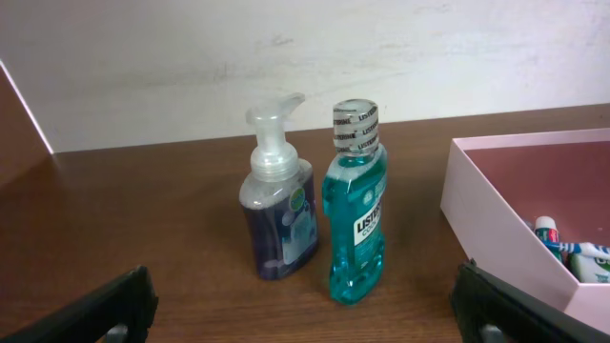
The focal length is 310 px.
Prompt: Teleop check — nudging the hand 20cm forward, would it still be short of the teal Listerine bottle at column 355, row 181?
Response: No.

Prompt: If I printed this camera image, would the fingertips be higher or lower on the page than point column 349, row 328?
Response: Higher.

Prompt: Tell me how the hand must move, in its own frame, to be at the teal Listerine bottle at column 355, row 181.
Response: 3.4cm to the right; 2.6cm down; 11.6cm forward.

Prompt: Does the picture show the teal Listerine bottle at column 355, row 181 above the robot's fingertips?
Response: Yes.

